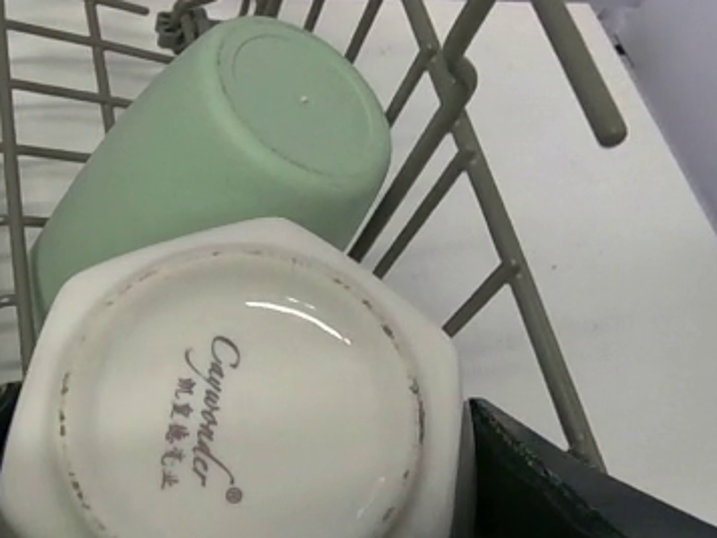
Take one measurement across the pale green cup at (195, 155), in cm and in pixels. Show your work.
True size ≈ 8.2 cm
Endpoints: (71, 185), (381, 111)
Size in pixels = sqrt((381 - 71)^2 + (185 - 111)^2) = 319 px
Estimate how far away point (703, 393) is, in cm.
36.7
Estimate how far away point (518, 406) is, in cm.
33.6
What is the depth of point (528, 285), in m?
0.155
